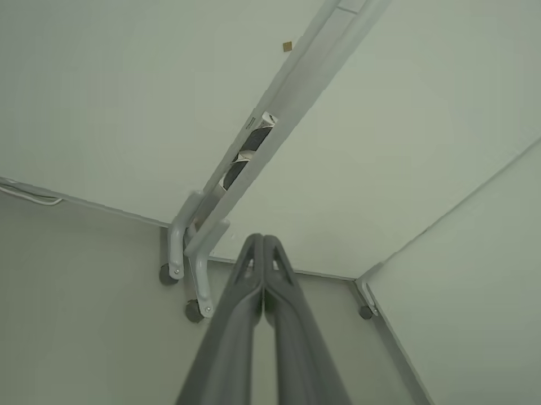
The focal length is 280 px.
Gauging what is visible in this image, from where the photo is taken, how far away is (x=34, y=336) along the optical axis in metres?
0.508

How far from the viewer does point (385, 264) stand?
113.8 centimetres

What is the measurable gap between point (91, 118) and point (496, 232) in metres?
1.172

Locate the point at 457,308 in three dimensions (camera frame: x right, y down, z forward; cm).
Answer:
(62.0, 35.4, 91.8)

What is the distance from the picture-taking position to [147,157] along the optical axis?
2.339ft

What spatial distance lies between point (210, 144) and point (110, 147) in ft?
0.810

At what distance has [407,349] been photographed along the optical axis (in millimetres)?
1030

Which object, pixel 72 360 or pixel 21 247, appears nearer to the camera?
pixel 72 360

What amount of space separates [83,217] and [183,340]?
453mm

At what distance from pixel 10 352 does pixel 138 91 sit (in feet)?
1.834

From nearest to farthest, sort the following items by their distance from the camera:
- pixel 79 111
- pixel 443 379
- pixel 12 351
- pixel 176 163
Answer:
pixel 12 351
pixel 79 111
pixel 176 163
pixel 443 379

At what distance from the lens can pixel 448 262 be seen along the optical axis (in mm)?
962

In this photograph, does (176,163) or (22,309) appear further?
(176,163)

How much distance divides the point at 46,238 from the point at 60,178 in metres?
0.156

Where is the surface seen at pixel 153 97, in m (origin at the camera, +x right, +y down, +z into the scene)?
(-0.265, -0.238, 0.616)

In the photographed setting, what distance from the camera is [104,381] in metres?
0.513

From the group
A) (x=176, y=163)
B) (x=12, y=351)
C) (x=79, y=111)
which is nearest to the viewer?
(x=12, y=351)

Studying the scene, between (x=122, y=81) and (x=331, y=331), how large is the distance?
36.97 inches

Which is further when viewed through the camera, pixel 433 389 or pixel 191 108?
pixel 433 389

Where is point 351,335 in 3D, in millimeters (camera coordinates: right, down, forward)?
(284, 466, 975)

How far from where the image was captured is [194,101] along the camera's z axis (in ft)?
2.076

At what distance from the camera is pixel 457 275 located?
93.3 centimetres

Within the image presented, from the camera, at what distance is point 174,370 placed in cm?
59.7
